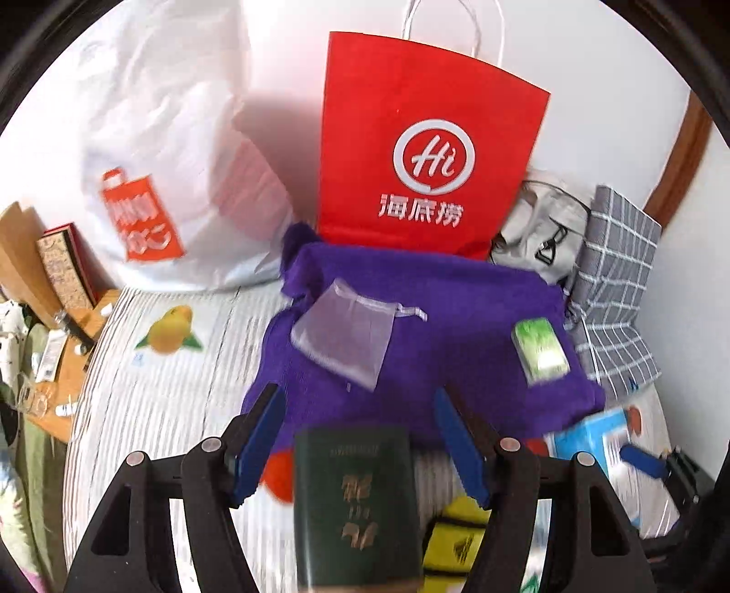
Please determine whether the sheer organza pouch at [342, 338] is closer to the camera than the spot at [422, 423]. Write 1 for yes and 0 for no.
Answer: 0
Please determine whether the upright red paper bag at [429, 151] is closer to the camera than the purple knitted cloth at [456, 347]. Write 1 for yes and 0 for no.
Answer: 1
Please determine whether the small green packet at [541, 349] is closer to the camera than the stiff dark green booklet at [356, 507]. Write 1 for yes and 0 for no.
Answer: 0
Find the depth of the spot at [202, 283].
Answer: It's about 26.9 centimeters away.
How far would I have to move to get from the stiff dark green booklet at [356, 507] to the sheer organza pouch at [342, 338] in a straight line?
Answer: About 16.5 centimeters apart.
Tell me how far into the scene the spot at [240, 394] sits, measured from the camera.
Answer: Roughly 23.6 centimeters.
